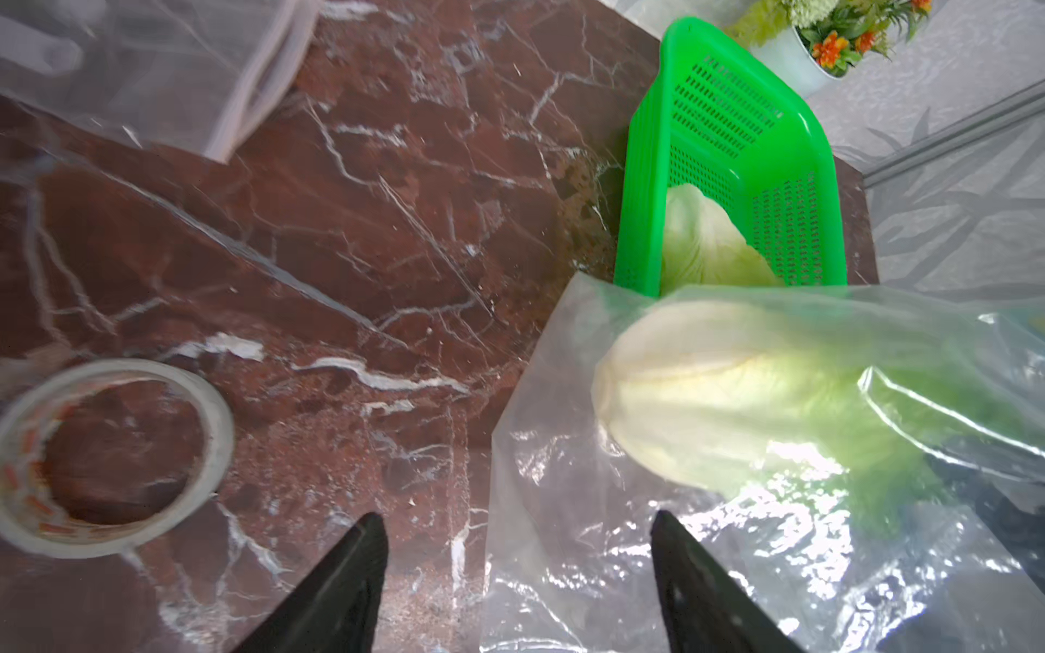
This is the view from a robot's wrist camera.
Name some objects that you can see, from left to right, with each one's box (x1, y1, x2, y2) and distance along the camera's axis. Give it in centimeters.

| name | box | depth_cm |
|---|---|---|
| green napa cabbage | [592, 300, 1021, 534] | 16.8 |
| green plastic basket | [614, 18, 847, 297] | 45.1 |
| green napa cabbage | [661, 184, 782, 294] | 31.3 |
| white flower pot | [749, 28, 839, 97] | 42.5 |

